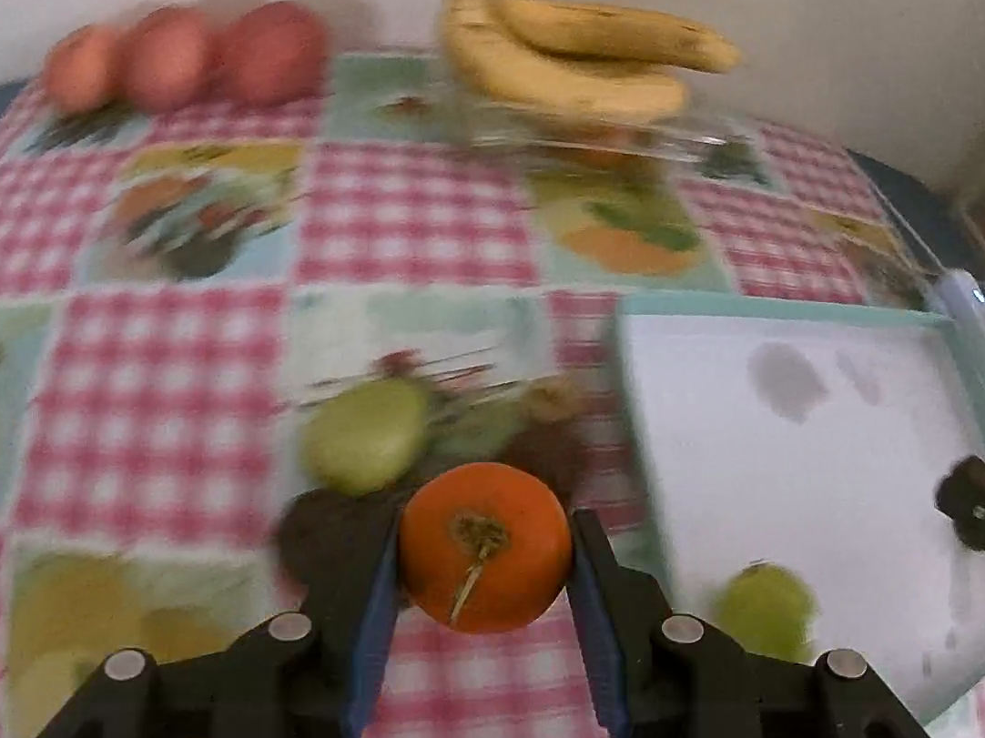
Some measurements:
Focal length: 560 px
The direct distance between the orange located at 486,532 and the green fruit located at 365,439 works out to 0.105 m.
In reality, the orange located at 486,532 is 0.032 m wide.
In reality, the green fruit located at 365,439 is 0.051 m wide.
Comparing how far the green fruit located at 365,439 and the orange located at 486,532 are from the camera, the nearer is the orange.
